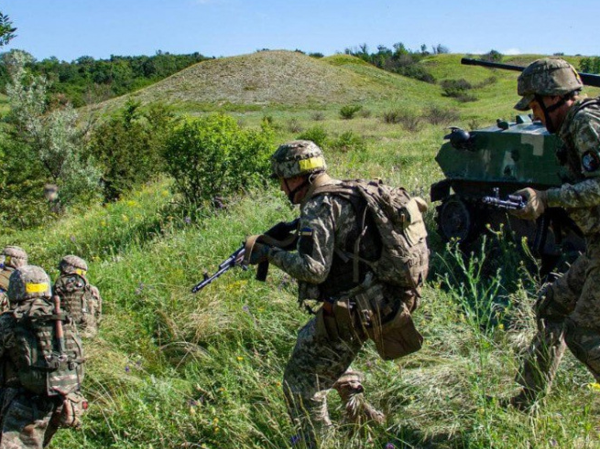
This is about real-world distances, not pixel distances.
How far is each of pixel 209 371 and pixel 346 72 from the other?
153ft

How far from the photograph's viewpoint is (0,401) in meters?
4.14

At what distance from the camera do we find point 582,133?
11.5ft

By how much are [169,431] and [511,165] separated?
201 inches

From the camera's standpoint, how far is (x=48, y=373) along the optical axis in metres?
4.03

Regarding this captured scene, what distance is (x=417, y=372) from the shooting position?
176 inches

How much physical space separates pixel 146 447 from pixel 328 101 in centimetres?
3876

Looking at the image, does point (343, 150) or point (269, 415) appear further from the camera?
point (343, 150)

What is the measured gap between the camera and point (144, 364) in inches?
235

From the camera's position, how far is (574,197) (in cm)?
344

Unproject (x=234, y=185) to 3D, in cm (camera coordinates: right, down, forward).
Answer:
(-99, -59, 1132)

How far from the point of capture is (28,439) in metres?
4.02

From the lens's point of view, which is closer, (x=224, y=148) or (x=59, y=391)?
(x=59, y=391)

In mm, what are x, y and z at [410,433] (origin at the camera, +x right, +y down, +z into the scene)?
(558, 1059, 3873)

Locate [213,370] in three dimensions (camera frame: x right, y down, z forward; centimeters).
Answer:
(-62, 105, 545)

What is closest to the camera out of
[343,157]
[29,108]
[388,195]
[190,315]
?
[388,195]

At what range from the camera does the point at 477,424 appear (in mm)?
3366

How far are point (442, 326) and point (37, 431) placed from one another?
2.66 metres

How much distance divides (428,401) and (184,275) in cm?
393

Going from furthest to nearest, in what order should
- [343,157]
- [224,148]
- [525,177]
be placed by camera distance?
[343,157]
[224,148]
[525,177]

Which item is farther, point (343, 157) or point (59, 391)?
point (343, 157)

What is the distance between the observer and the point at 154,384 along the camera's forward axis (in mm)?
5346

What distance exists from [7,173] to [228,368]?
4303 mm
